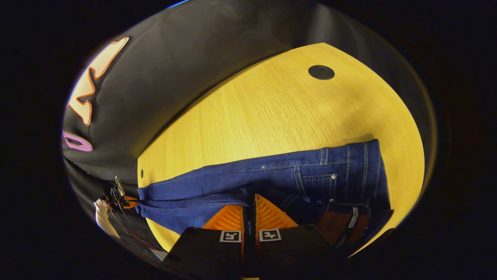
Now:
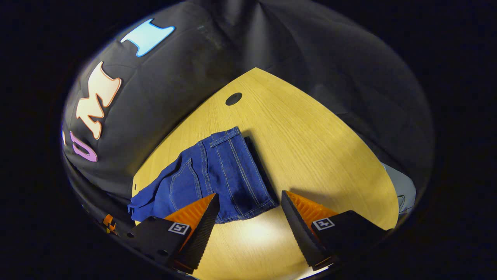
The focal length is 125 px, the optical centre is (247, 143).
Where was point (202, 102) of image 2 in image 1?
[255, 65]
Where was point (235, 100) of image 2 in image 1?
[325, 75]
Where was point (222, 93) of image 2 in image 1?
[289, 59]
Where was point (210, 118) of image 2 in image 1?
[289, 88]
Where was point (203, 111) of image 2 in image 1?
[266, 77]
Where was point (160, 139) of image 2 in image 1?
[179, 112]
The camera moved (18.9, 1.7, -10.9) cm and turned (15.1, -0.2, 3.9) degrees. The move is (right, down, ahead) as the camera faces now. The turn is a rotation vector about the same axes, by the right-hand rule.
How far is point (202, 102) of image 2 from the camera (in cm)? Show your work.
In image 1: (255, 65)
Lens distortion: too large to triangulate
Estimated depth ~ 44.9 cm
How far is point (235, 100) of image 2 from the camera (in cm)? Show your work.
In image 1: (325, 75)
Lens distortion: too large to triangulate
Estimated depth ~ 33.5 cm
